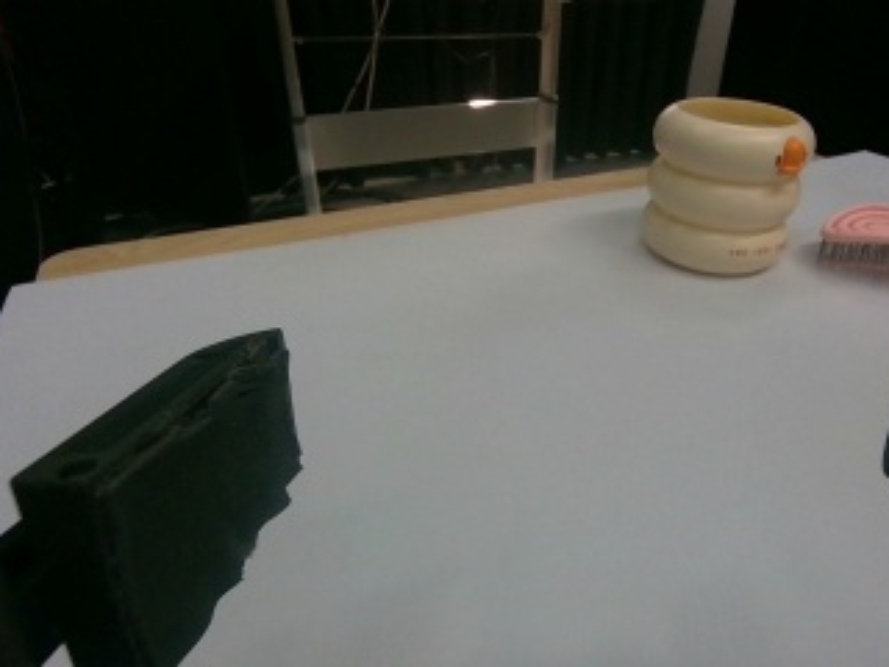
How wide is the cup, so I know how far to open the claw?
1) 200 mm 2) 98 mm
2)
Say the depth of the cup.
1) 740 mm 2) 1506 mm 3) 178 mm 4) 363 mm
4)
